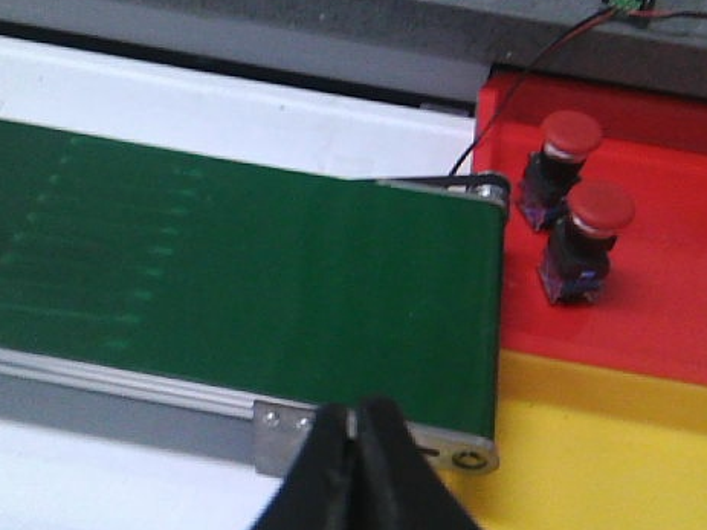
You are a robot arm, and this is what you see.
**Does the red button near (573,132) surpass 50mm in width?
a: No
b: Yes**
a

**What's the camera depth reading for the red button near (573,132)?
a: 820mm
b: 470mm**
b

